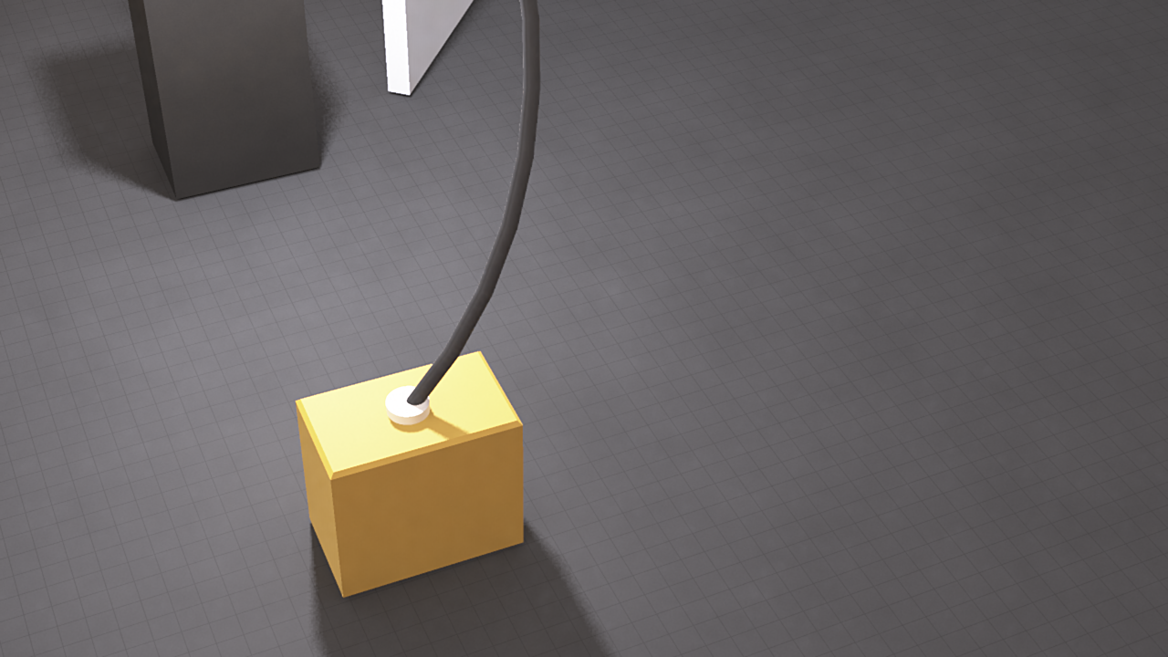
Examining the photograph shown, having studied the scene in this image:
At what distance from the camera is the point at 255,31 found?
939mm

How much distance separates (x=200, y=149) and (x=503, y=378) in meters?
0.233

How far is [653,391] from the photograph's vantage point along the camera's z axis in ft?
2.874

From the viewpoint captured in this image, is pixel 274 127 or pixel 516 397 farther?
pixel 274 127

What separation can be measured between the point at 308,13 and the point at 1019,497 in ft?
1.907

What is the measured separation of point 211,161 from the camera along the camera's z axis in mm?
979

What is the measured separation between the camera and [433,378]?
2.417 feet

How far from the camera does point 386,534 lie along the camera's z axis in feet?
2.472

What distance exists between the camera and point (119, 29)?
1.125m

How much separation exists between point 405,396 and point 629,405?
15.7 cm

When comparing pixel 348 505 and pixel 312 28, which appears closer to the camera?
pixel 348 505

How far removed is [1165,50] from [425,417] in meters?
0.632

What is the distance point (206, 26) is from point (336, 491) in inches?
12.61

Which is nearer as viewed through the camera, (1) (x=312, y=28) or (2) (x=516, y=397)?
(2) (x=516, y=397)

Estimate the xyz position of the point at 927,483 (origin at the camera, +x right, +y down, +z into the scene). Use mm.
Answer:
(165, 74, 832)

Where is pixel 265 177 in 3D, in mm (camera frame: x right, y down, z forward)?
(-184, -87, 1001)

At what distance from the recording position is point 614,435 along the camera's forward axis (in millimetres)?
851

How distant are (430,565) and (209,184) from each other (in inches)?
12.49

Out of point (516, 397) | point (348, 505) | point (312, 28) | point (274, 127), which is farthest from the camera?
point (312, 28)

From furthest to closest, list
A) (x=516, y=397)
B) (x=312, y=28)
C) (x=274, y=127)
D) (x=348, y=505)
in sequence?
(x=312, y=28) → (x=274, y=127) → (x=516, y=397) → (x=348, y=505)

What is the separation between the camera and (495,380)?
76.4 centimetres

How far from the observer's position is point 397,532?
756 millimetres

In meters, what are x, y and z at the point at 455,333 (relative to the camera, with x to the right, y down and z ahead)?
(-0.054, 0.002, 0.729)
